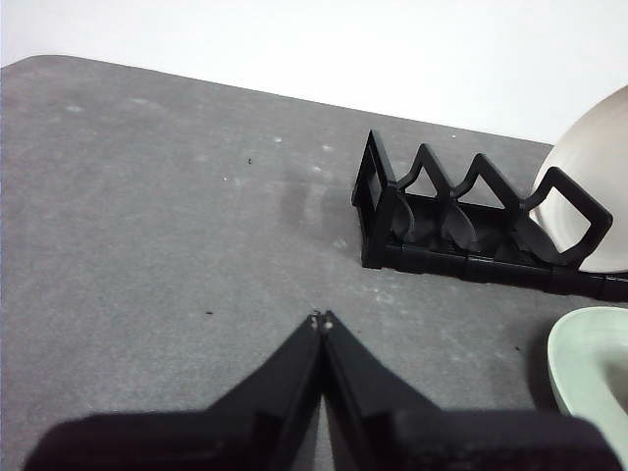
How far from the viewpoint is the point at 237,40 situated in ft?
2.218

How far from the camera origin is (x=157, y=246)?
13.26 inches

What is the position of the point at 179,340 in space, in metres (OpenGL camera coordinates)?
(-0.085, -0.063, -0.269)

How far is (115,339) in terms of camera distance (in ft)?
0.854

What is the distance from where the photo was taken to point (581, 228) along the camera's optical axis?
433 millimetres

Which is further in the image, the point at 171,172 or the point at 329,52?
the point at 329,52

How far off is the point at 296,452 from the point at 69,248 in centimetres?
28.7

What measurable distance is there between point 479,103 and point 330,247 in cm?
50.2

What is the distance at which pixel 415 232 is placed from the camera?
1.320 feet

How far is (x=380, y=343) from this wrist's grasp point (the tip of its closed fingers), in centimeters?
17.8

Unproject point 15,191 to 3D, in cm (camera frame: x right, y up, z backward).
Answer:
(-24.6, 3.6, -35.9)

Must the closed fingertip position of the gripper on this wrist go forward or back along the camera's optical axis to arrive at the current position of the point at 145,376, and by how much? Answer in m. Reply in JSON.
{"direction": "forward", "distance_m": 0.111}

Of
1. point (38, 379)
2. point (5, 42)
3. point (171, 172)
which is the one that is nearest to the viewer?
point (38, 379)

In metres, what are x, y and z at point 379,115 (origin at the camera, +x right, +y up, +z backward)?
(0.096, 0.199, -0.735)

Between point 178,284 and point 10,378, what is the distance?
10.8cm

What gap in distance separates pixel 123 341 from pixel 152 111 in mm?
377

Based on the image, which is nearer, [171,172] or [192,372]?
[192,372]

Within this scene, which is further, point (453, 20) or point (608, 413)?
point (453, 20)

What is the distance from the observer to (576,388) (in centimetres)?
29.2

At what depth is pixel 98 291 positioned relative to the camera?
0.288m

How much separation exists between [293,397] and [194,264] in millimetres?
261

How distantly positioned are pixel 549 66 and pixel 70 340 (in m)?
0.761

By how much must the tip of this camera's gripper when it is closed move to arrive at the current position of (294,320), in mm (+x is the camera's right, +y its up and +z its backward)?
(-18, -30, -169)

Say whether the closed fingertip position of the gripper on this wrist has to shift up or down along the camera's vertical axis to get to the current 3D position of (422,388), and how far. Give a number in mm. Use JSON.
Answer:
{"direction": "down", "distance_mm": 67}

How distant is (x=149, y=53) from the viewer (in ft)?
2.224

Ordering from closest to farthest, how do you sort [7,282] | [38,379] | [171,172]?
[38,379], [7,282], [171,172]

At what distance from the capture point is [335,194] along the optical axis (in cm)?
46.8
